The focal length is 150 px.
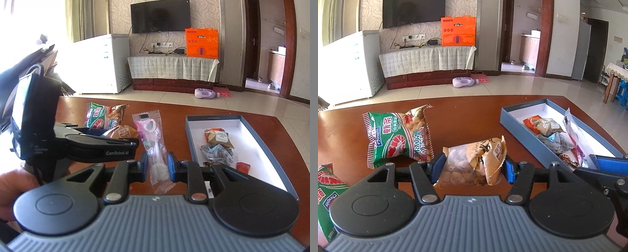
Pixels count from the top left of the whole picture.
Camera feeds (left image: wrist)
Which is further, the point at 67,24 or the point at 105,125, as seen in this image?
the point at 67,24

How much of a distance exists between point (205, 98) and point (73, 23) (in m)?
2.42

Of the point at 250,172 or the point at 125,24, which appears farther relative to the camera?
the point at 125,24

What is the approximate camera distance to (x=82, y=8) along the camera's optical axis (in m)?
1.68

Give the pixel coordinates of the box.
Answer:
(189, 136)

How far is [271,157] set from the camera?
220mm

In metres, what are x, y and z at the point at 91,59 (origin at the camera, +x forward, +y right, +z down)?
(1.765, -0.907, -0.934)

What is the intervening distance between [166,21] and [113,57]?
3.101ft

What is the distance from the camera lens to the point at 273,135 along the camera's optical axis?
0.34 m

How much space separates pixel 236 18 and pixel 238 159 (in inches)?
85.20

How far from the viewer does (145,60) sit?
181.2 cm

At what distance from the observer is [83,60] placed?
1.80 m

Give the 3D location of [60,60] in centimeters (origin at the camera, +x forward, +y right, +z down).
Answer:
(176.3, -150.3, -99.6)

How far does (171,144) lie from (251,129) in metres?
0.21

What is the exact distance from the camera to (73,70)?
76.69 inches

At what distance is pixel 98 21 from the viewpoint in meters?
2.00

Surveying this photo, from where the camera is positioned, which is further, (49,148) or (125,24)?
(125,24)

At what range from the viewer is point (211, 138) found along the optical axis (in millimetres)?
287
